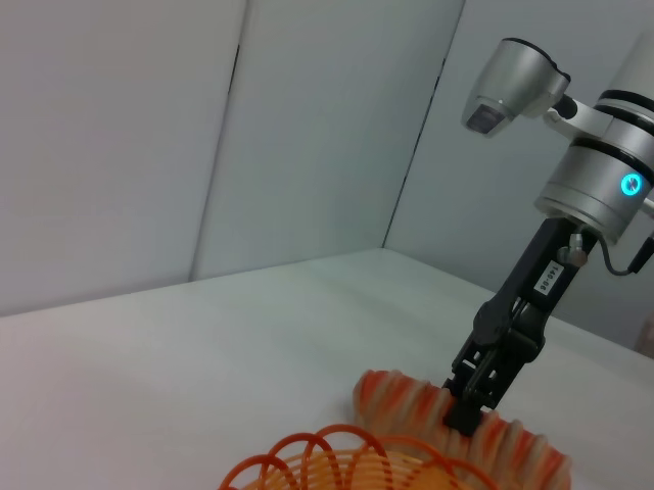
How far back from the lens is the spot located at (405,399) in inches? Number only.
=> 15.1
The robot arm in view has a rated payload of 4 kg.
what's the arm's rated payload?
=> 4 kg
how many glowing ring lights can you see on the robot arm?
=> Just one.
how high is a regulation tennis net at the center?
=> A regulation tennis net is 0.914 m (3 feet) high at the center.
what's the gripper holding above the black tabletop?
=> The tabletop is white, not black.
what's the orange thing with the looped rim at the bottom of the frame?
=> It's an orange basket.
